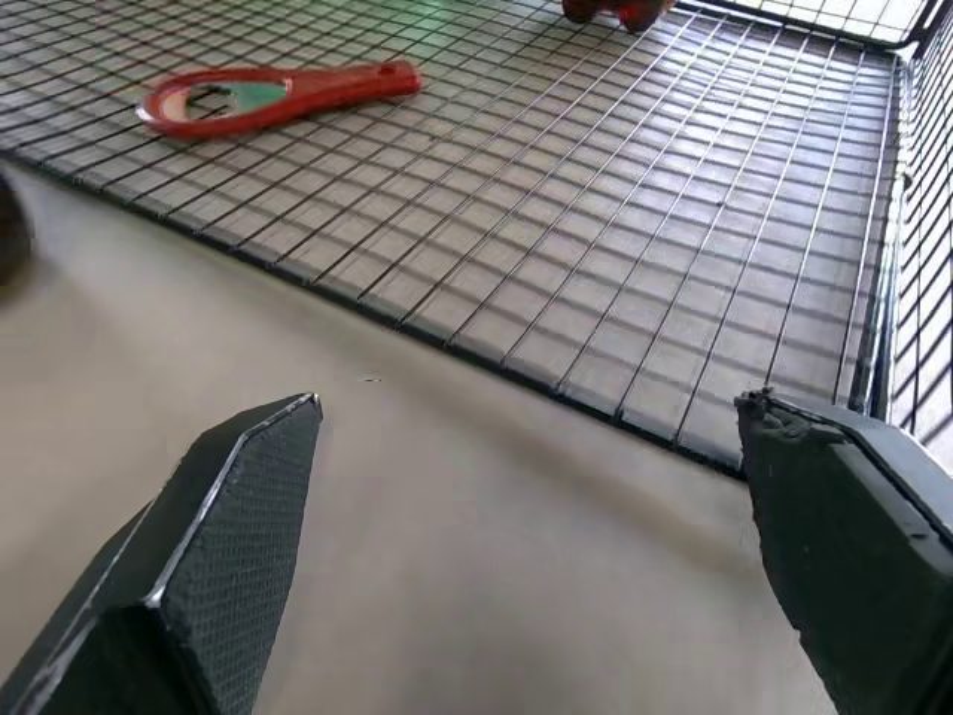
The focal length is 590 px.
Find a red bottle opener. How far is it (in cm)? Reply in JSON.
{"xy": [273, 97], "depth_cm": 20.1}
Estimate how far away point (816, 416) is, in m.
0.082
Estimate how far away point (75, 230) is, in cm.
15.9
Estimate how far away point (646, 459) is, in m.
0.117
